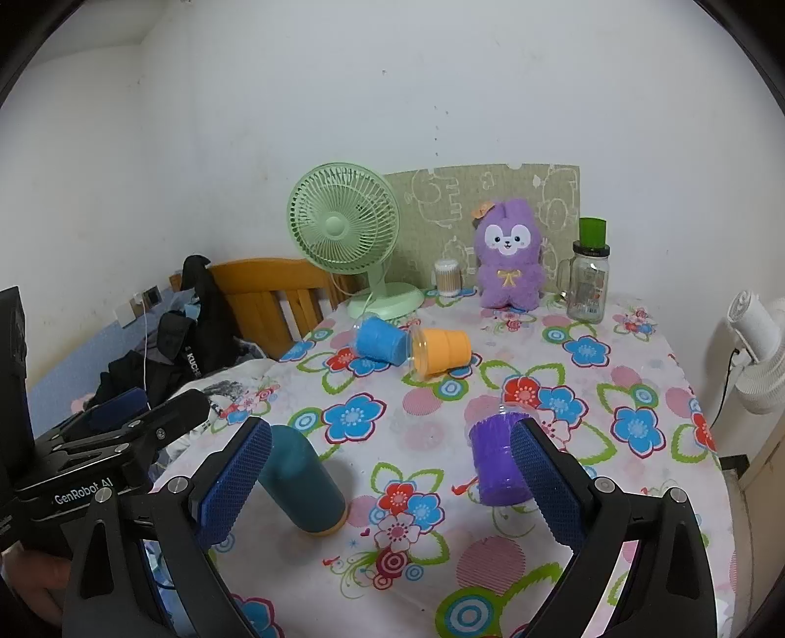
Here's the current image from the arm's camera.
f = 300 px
Which would be less likely to stick out past the edges of a small coaster if placed on it, the orange cup located at 437,351 or the purple plush toy? -> The orange cup
If the gripper ignored the item closer to the image's bottom edge, which of the orange cup located at 437,351 or the purple cup located at 503,486 would it pick? -> The orange cup
To bring the camera into contact with one of the purple cup located at 503,486 or the orange cup located at 437,351, which needs less travel? -> The purple cup
To slide the green fan away from the purple cup located at 503,486, which way should I push it, left or right, from the camera's view? -> Left
A gripper sweeps horizontally across the image from the right edge to the left edge. Which does it pass first, the green fan or the purple plush toy? -> The purple plush toy
Suppose a person claims the purple cup located at 503,486 is closer to the lens than the green fan. Is that person right or wrong? -> Right
